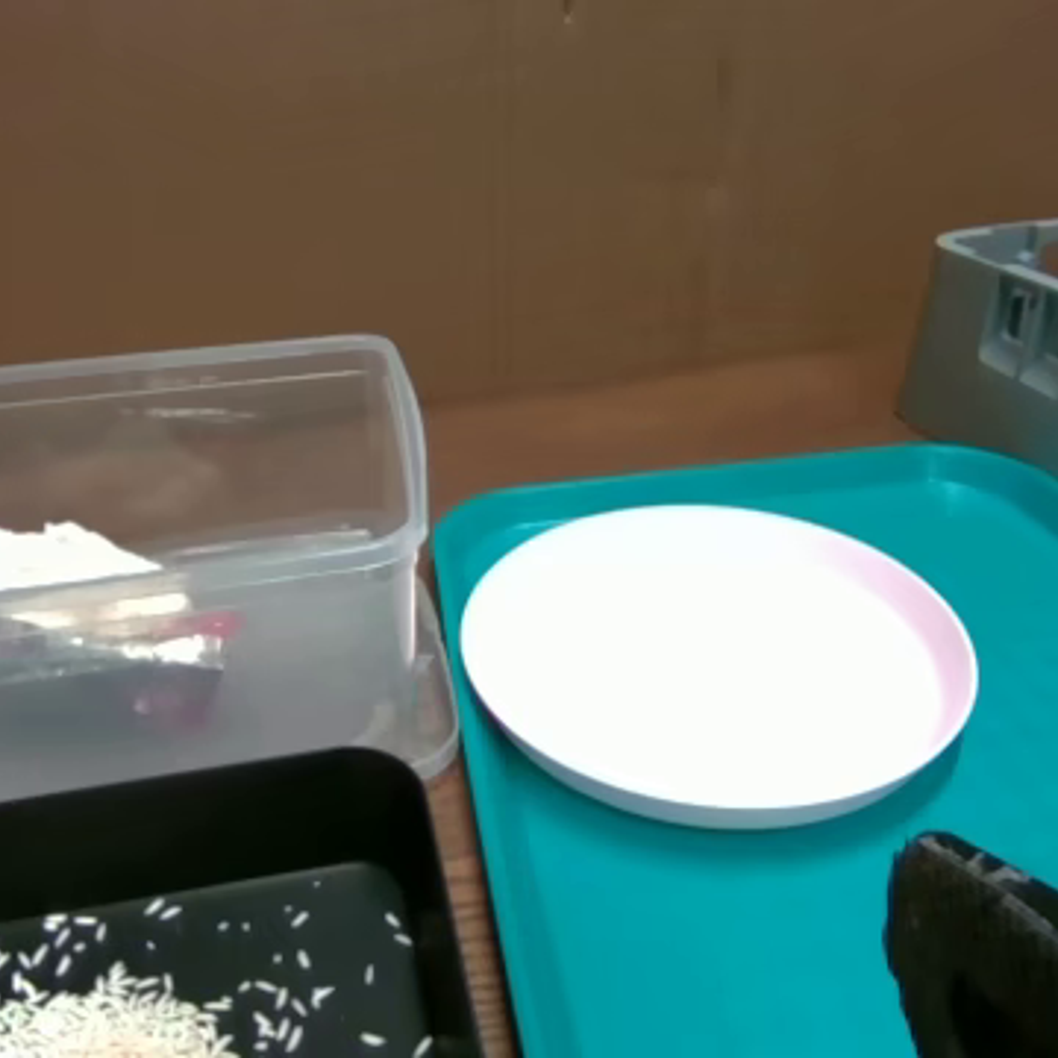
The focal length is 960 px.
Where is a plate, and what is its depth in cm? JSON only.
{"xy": [718, 662], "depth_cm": 37.1}
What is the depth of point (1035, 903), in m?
0.07
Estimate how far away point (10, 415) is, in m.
0.42
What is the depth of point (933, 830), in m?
0.30
